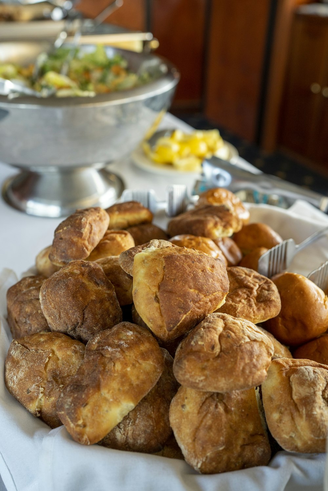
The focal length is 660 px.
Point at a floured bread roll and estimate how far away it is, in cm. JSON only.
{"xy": [110, 381], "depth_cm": 53.4}
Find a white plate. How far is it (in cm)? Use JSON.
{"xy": [171, 169], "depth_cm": 102.8}
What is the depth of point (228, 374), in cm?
52.2
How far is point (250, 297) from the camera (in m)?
0.60
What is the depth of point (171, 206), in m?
0.78
